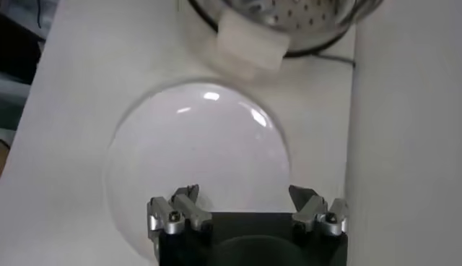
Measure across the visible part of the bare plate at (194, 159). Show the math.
Real size ≈ 31.3 cm
Edge pixels: (105, 180), (281, 137)
Size in pixels = sqrt((281 - 105)^2 + (180 - 137)^2) = 181 px
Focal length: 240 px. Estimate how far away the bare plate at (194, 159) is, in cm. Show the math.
Depth = focal length * real size / size in pixels = 240 * 31.3 / 181 = 41.5 cm
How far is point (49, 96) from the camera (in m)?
0.39
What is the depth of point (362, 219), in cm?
46.5
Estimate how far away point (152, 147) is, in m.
0.41
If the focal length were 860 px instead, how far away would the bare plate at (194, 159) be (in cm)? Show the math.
Depth = focal length * real size / size in pixels = 860 * 31.3 / 181 = 148.7 cm
